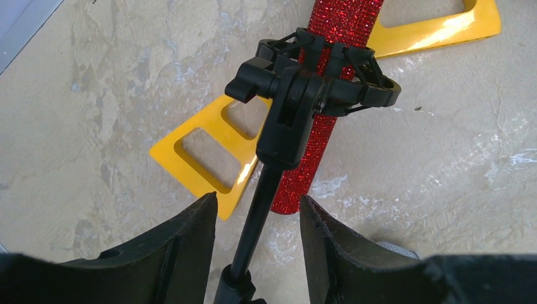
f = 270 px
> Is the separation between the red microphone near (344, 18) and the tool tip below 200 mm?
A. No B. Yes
B
